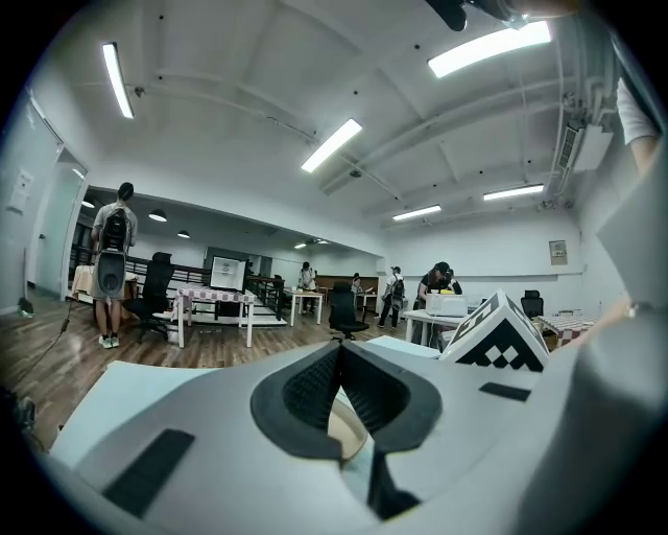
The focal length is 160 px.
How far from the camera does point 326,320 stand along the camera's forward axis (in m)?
3.849

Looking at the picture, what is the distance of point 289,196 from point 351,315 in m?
2.808

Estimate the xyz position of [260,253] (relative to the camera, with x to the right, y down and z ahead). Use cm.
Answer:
(-258.1, -38.1, 509.3)

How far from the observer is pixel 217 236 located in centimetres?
426.5

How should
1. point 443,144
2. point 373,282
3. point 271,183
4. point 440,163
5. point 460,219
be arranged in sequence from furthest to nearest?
point 373,282, point 460,219, point 271,183, point 440,163, point 443,144

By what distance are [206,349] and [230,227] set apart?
4146 mm

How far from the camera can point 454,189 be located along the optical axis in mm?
2735

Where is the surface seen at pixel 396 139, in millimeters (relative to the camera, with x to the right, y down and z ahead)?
(974, -2022, 2063)

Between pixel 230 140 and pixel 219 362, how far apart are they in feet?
12.478

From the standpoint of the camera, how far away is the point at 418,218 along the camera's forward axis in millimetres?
4304

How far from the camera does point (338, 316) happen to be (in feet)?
7.333

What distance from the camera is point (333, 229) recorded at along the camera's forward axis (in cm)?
407.5

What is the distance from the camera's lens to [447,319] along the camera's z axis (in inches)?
56.76

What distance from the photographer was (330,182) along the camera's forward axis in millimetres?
3437

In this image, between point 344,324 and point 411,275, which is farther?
point 411,275

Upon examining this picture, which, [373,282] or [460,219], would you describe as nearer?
[460,219]

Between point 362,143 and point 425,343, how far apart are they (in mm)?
3470

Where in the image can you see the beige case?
[352,436]
